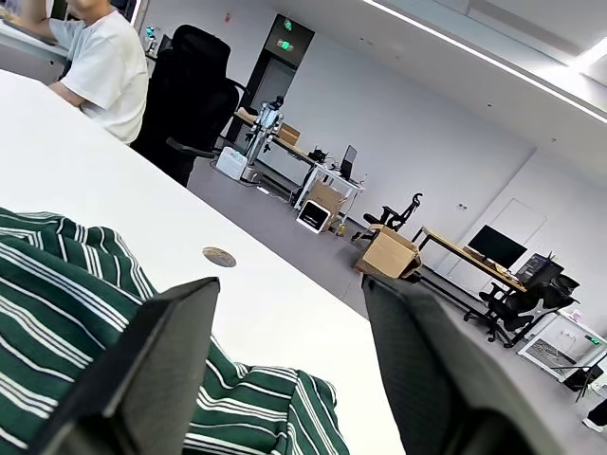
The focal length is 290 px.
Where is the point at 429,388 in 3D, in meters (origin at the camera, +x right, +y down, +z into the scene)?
(0.027, 0.029, 0.060)

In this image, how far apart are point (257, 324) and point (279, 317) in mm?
41

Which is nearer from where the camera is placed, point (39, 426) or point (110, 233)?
point (39, 426)

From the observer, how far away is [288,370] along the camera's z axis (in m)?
0.276

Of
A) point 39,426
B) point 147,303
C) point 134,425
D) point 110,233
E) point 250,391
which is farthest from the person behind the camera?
point 110,233

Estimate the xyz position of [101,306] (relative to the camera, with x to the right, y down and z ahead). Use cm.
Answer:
(-14.1, 4.1, 20.4)

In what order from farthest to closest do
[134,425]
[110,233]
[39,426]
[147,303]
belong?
[110,233]
[39,426]
[147,303]
[134,425]

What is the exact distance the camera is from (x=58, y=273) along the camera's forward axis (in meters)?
0.207

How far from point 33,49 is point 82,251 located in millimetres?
1288

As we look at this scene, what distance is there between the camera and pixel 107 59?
3.121 feet

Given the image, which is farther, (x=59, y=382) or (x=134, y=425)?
(x=59, y=382)

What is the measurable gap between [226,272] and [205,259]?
0.036 meters

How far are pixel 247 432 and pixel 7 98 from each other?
76.2 centimetres

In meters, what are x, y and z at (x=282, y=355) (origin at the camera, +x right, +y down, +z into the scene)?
(-0.021, 0.121, 0.324)

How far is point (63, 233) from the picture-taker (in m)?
0.277

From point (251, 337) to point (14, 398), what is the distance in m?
0.199

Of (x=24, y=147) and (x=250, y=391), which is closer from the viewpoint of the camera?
(x=250, y=391)

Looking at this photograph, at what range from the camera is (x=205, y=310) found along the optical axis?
0.090 meters

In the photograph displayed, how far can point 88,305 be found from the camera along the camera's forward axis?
202 millimetres

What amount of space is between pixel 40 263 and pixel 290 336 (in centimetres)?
25.3

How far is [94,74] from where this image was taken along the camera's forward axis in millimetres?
949

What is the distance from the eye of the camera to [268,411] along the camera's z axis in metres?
0.225

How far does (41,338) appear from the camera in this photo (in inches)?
7.24
